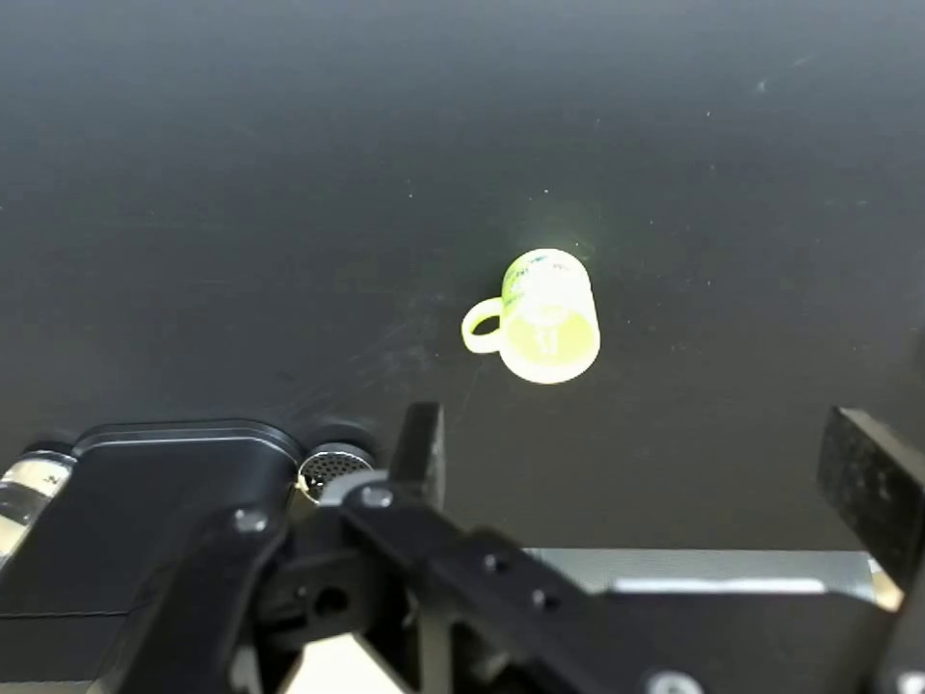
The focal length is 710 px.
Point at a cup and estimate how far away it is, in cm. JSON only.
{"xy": [545, 335], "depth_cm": 65.2}
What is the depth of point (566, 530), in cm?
89.4
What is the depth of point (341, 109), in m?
0.590
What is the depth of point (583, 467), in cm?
83.0
